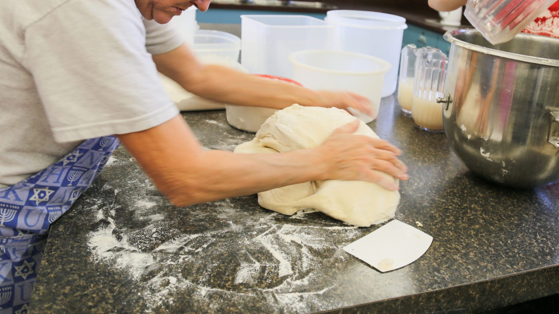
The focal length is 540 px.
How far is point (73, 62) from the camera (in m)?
0.74
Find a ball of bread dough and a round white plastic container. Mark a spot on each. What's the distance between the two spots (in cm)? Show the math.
Ball of bread dough: pixel (327, 191), depth ~ 96.3 cm
Round white plastic container: pixel (342, 74), depth ~ 135.4 cm
Offset in the image plane ~ 23.1 cm
Depth offset = 135.4 - 96.3 = 39.1 cm
Distance = sqrt(offset in the image plane**2 + depth offset**2) = sqrt(23.1**2 + 39.1**2) = 45.4 cm
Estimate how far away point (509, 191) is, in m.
1.12
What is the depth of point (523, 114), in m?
0.99
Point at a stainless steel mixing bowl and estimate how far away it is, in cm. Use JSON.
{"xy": [526, 105], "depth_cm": 99.0}
